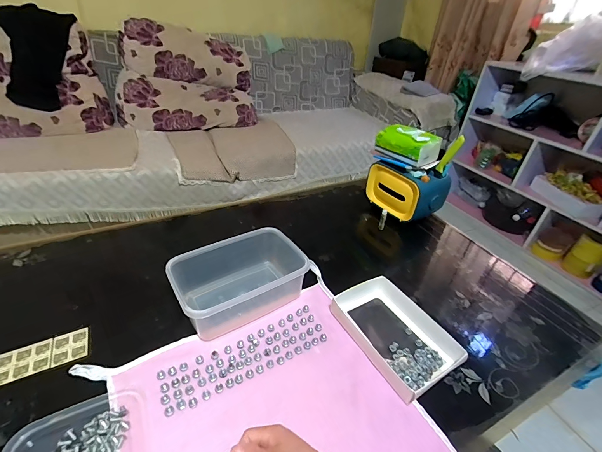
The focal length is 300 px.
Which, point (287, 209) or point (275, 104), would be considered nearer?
point (287, 209)

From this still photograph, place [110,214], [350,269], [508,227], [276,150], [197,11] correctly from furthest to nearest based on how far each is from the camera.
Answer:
[508,227], [197,11], [276,150], [110,214], [350,269]

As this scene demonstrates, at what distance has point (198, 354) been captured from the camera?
0.499m

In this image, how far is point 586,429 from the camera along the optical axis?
1.141 meters

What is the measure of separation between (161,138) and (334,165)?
887 millimetres

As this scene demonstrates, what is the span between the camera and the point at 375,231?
935mm

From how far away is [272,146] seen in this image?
1.461 m

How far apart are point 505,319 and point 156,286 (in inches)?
28.16

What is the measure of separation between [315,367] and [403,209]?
510 millimetres

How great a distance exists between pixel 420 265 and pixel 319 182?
904 millimetres

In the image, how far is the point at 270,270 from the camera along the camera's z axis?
675 millimetres

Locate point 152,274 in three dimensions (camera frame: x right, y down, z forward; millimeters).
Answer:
(-319, 104, 647)

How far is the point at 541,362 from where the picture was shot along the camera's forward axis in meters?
0.532

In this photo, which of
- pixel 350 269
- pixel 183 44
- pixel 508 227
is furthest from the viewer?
pixel 508 227

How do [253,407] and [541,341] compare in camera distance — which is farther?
[541,341]

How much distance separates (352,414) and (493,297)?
1.361 feet

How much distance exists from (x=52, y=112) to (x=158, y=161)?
22.94 inches

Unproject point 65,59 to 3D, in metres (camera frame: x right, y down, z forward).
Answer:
(-1.062, -0.750, 1.355)

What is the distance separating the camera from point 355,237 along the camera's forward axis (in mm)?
1012

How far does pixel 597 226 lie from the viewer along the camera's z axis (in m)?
1.670

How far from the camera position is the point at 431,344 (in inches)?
21.76

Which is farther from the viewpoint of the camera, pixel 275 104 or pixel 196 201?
pixel 275 104

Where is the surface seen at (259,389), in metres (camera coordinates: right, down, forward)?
(-0.065, 0.252, 0.466)
